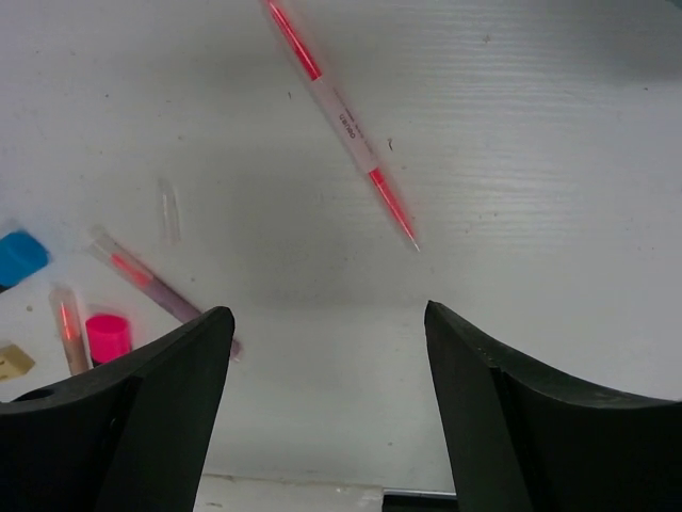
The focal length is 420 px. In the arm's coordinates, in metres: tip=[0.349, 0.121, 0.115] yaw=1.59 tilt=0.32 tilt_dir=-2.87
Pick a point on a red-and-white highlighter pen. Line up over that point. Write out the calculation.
Red-and-white highlighter pen: pixel (339, 116)
Spot straight below the gripper: (346, 206)
Gap right in the image ≈ -0.002 m
Gap up in the image ≈ 0.048 m
Image right, in the arm's axes = (cos(yaw), sin(yaw)) = (cos(1.59), sin(1.59)) = (-0.019, 1.000)
Image up, in the arm's axes = (-sin(yaw), cos(yaw)) = (-1.000, -0.019)
Move = gap right × image right + gap up × image up = -0.002 × (-0.019, 1.000) + 0.048 × (-1.000, -0.019) = (-0.048, -0.003) m
New position = tip + move = (0.349, 0.121) + (-0.048, -0.003) = (0.301, 0.118) m
Length of the move = √((-0.048)² + (-0.003)²) = 0.048 m
Already lined up (within 0.02 m)? 0.048 ≥ 0.02, so no
